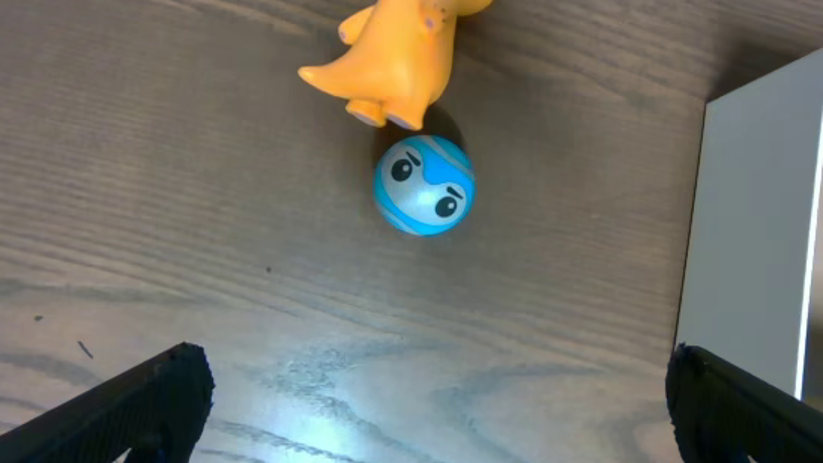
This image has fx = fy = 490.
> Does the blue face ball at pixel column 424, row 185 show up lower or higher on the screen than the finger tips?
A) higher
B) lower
A
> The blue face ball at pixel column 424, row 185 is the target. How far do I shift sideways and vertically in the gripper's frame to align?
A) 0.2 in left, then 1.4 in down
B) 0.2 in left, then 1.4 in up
A
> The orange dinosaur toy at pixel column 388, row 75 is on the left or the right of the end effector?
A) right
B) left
B
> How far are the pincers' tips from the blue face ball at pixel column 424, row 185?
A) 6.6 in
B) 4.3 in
A
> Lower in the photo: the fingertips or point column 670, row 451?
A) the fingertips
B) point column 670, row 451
B
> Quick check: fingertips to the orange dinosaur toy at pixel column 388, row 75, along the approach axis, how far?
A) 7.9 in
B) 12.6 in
A
